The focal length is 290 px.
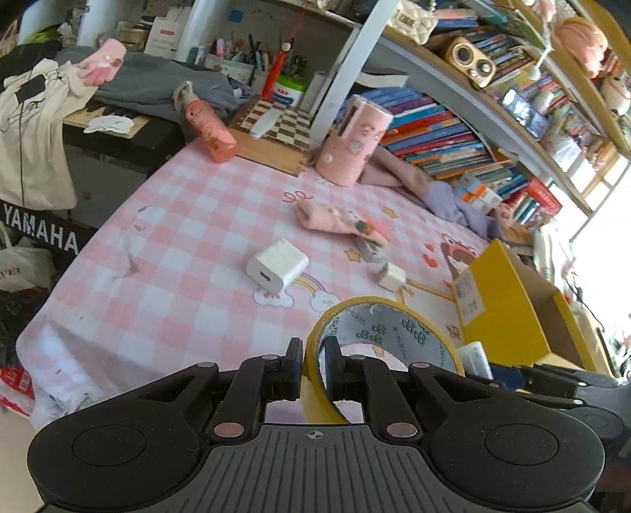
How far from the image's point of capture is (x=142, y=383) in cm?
17.7

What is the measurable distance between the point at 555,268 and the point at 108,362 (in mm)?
925

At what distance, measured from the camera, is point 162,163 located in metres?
0.38

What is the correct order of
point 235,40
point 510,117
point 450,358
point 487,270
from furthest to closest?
point 235,40
point 510,117
point 487,270
point 450,358

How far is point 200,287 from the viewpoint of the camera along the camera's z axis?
0.26 m

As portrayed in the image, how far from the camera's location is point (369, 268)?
15.29 inches

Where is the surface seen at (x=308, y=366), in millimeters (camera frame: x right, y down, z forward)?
(-4, 38, 114)

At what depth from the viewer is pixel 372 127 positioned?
17.42 inches

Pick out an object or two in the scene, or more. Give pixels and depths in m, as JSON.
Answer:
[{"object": "tape roll", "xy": [385, 339], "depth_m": 0.158}, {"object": "bench", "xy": [189, 237], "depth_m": 0.289}, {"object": "pink canister", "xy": [353, 142], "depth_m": 0.463}]

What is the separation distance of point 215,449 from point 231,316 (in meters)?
0.21

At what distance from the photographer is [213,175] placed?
1.249 feet

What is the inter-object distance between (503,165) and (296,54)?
0.68 meters

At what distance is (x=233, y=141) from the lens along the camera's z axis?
38.7 centimetres

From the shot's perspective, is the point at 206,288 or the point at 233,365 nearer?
the point at 233,365

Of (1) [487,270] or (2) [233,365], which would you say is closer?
(2) [233,365]

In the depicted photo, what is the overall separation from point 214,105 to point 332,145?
225 mm

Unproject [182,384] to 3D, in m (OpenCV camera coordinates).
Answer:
(-0.041, 0.034, 0.079)

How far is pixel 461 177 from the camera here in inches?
28.31
